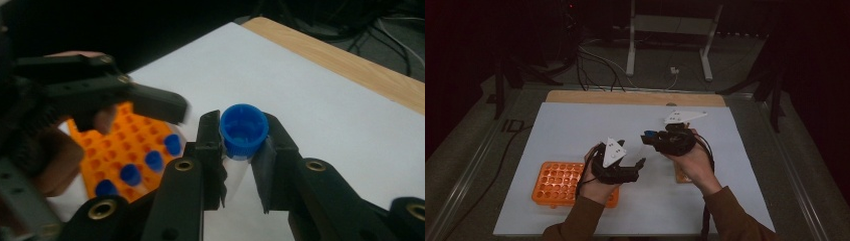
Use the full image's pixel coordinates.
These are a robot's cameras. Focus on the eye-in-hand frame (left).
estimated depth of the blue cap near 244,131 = 0.09 meters.
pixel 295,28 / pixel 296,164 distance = 1.64 meters.
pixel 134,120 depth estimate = 0.34 meters.
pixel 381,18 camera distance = 1.58 meters.
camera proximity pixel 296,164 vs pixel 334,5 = Pixel 296,164.
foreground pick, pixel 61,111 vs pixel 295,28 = Pixel 61,111.
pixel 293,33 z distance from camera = 0.54 meters.
